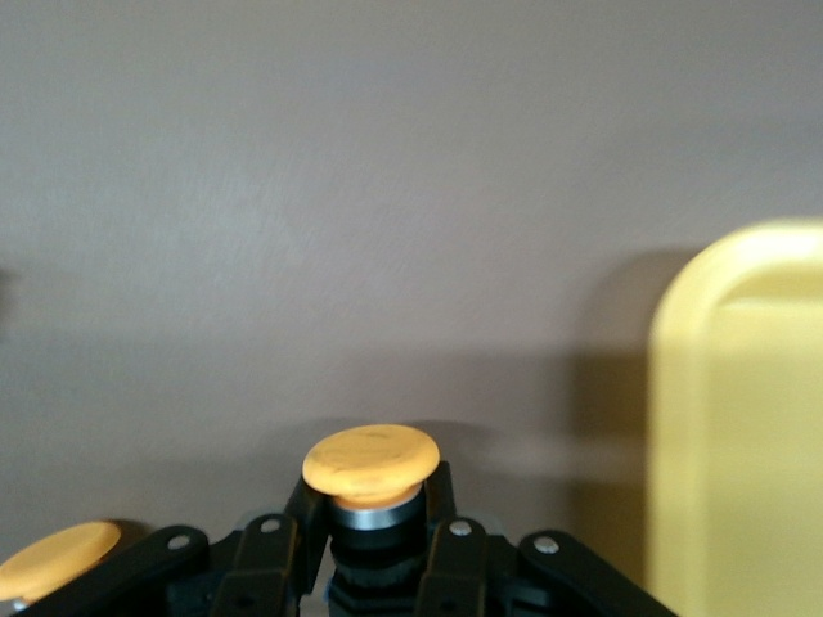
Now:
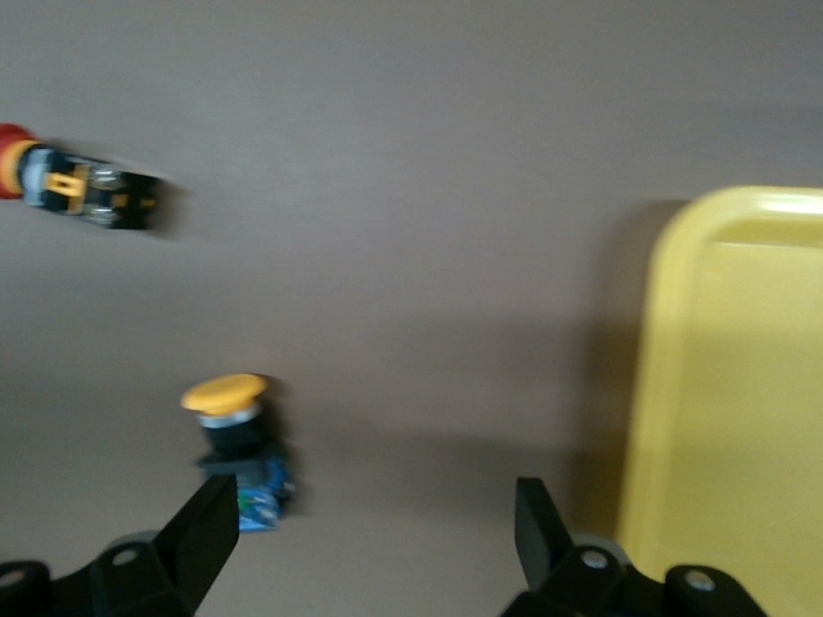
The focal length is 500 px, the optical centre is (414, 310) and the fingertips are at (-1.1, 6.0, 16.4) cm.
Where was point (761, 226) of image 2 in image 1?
[787, 280]
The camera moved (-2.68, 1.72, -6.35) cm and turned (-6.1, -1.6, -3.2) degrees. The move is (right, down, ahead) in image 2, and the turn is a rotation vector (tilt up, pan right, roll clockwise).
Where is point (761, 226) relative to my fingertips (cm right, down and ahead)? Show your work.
In image 1: (787, 280)
Lens distortion: small
Without the rotation = (787, 280) rotated by (6.1, 1.6, 3.2) degrees = (816, 247)
Parallax in x = 816 - 761 = 55 px
Pixels from centre = 816 - 414 = 402 px
Depth = (focal length * move right - pixels from centre * move ahead) / parallax = (500 * (-2.68) - 402 * (-6.35)) / 55 = (-1340 - (-2552.7)) / 55 = 1212.7 / 55 = 22.0 cm
Right of the camera ~ 15.5 cm
Down from the camera ~ -3.7 cm
From the fingertips = (right, down, depth) - fingertips = (15.5, -3.7, 22.0) - (-1.1, 6.0, 16.4) = (16.6, -9.7, 5.6) cm
If I closed now, would that point be between the fingertips? no
